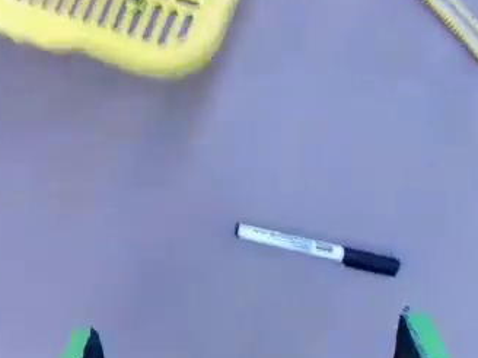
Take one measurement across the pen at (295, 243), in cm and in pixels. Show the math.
Actual size ≈ 13.6 cm
Edges: (236, 230), (398, 268)
Size in pixels = √((398 - 236)² + (268 - 230)²) = 166 px
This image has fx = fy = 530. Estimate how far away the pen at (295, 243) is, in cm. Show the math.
Depth = focal length × actual size / size in pixels = 530 × 13.6 / 166 = 43.4 cm
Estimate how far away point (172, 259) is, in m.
0.420
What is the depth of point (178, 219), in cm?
42.1
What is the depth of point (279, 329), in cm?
41.8
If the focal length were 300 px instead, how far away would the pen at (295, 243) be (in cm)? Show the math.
Depth = focal length × actual size / size in pixels = 300 × 13.6 / 166 = 24.6 cm
